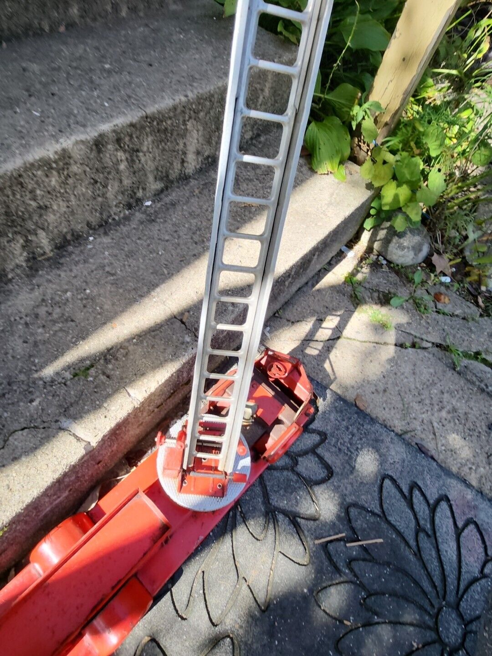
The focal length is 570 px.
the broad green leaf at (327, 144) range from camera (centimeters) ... 93
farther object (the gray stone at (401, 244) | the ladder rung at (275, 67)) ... gray stone
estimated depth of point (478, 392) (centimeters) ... 87
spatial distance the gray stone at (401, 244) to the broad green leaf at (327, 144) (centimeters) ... 21
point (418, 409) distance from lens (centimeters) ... 83
